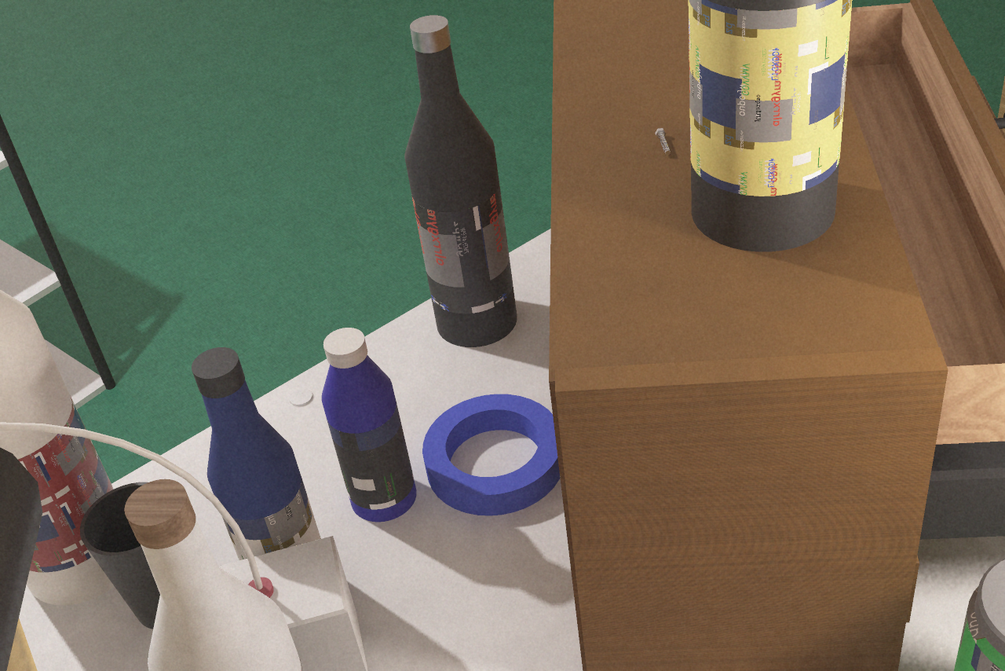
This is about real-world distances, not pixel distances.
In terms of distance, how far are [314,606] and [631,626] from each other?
20.7cm

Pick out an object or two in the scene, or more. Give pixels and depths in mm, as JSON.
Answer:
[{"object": "bottle", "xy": [457, 201], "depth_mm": 1013}]

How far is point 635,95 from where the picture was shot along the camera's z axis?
2.912ft

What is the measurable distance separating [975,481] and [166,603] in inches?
18.49

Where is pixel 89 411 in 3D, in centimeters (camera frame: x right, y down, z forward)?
(-78.6, 14.4, 232.4)

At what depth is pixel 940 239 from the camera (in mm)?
853

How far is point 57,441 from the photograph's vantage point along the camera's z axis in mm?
857

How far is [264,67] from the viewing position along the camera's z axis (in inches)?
131.30

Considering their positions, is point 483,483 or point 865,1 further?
point 865,1

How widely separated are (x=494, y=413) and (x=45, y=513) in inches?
14.01

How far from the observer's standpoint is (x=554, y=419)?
0.683 m

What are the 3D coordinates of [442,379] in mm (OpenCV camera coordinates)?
(-53, 39, 1087)

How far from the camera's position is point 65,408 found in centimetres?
86.2

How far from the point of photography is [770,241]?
2.379ft

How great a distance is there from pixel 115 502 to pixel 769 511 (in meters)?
0.472

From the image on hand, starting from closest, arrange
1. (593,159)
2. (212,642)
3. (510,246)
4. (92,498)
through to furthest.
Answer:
(212,642), (593,159), (92,498), (510,246)

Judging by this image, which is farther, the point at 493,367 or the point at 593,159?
the point at 493,367

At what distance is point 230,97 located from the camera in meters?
3.222
